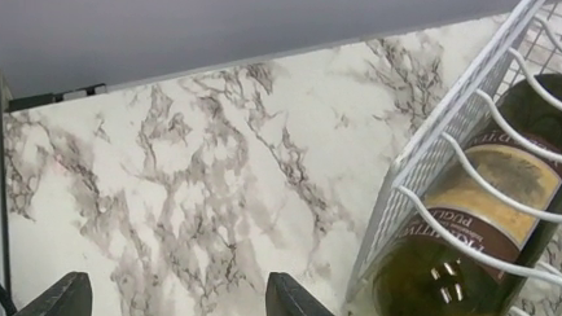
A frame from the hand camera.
Question: If the image were displayed upside down on a monitor, which of the brown label at [486, 223] or the bottle at [437, 294] would a viewer see further up the screen?
Answer: the bottle

Question: Ranking the objects by how close they appear to the image's bottom edge, closest first, does the brown label at [486, 223] rank above the bottle at [437, 294]?
Answer: no

